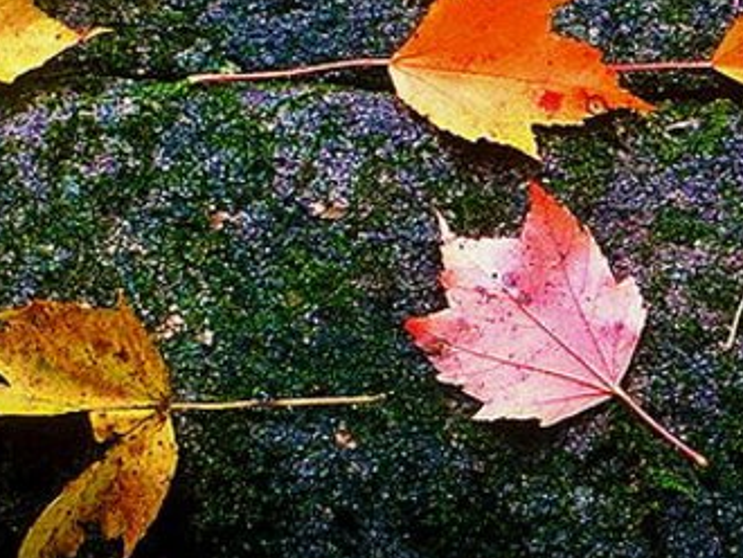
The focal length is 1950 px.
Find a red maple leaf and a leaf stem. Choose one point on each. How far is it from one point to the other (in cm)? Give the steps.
Red maple leaf: at (536, 322), depth ≈ 54.2 cm
Leaf stem: at (287, 401), depth ≈ 53.8 cm
Difference in the image plane ≈ 7.2 cm
Depth difference = 54.2 − 53.8 = 0.4 cm
Straight-line distance = √(difference in the image plane² + depth difference²) = √(7.2² + 0.4²) = 7.2 cm
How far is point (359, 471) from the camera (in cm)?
53.2
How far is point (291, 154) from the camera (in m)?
0.573
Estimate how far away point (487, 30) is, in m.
0.585
